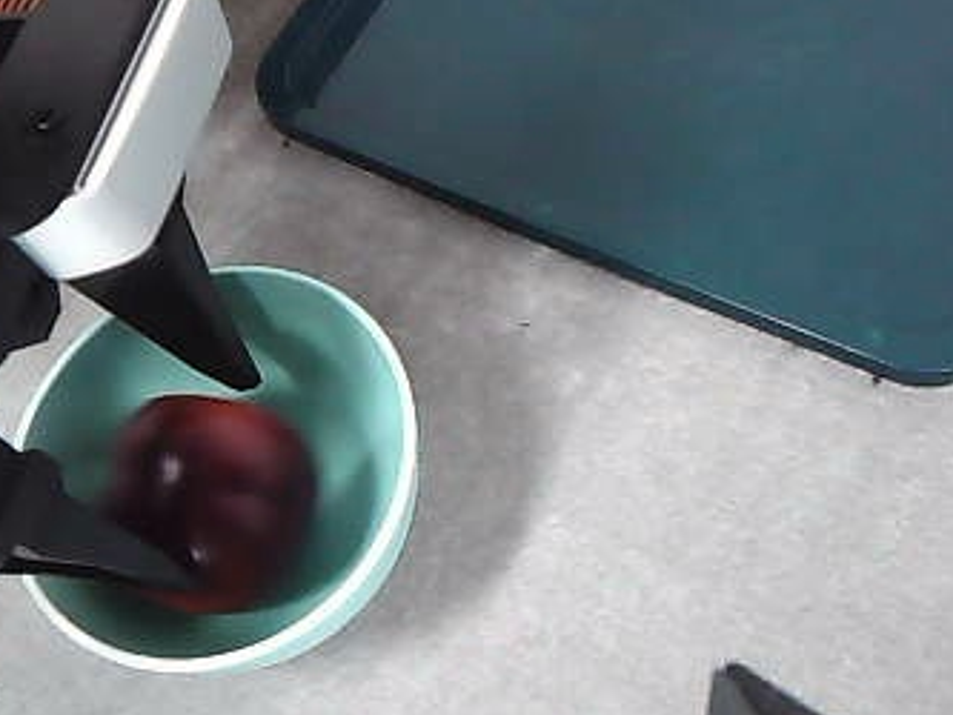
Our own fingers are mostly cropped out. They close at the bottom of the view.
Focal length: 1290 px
> Is the plum at (218, 496) on the gripper's line, within 4 centimeters? Answer yes or no.
no
> How far is the dark green tray at (725, 67) from where the fingertips are? Measure in centimeters. Use a full sentence.
Distance from the claw tips to the dark green tray at (725, 67) is estimated at 35.0 centimeters.
> Give me the side offset to the bowl at (370, 410), measured from the fingertips. Measure in centimeters. Use a full sentence.
The lateral shift required before the jaws line up with the bowl at (370, 410) is 0.7 centimeters right.
